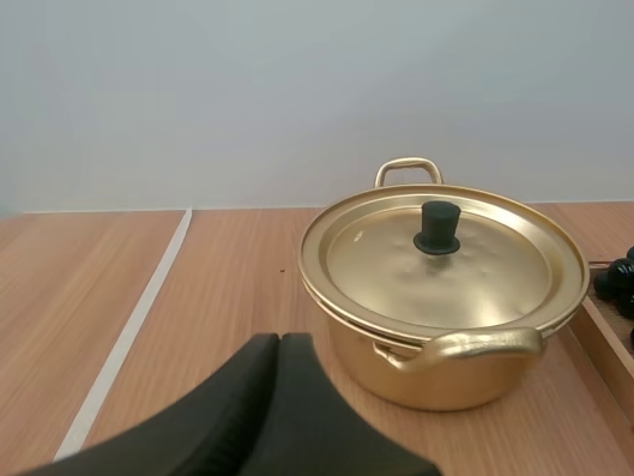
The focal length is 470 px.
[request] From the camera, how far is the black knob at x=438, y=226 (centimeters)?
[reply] The black knob at x=438, y=226 sits about 26.7 cm away.
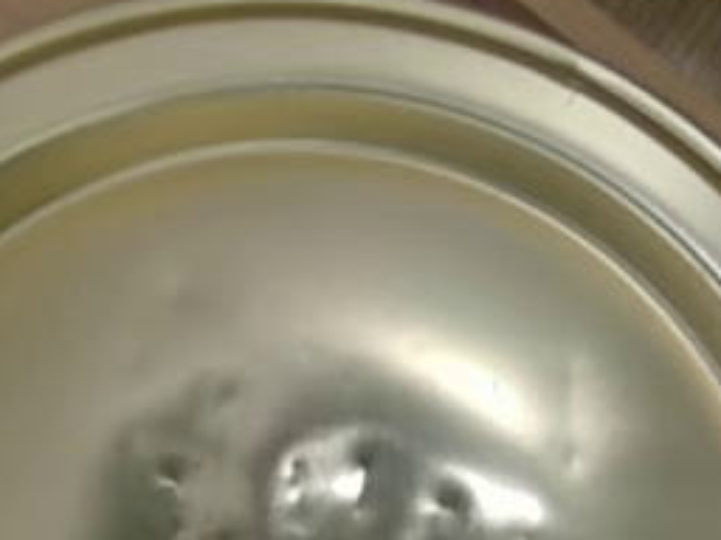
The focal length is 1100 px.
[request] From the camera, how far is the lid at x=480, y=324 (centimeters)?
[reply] The lid at x=480, y=324 sits about 14.1 cm away.
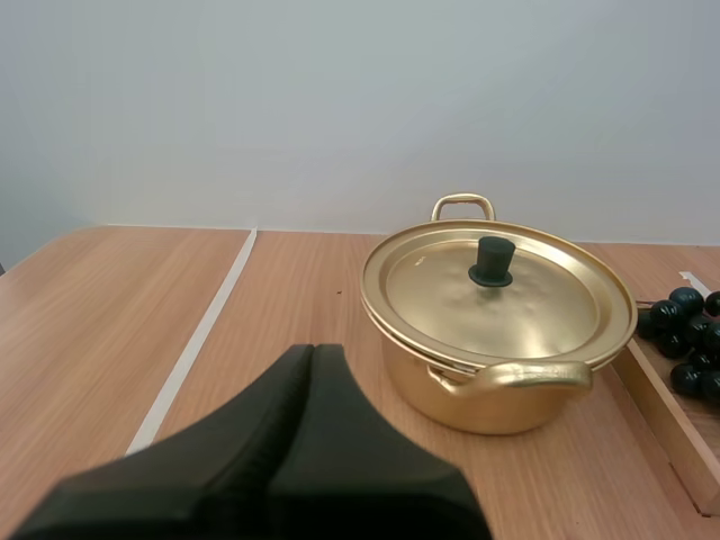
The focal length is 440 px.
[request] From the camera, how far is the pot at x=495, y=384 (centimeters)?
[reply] The pot at x=495, y=384 sits about 19.6 cm away.
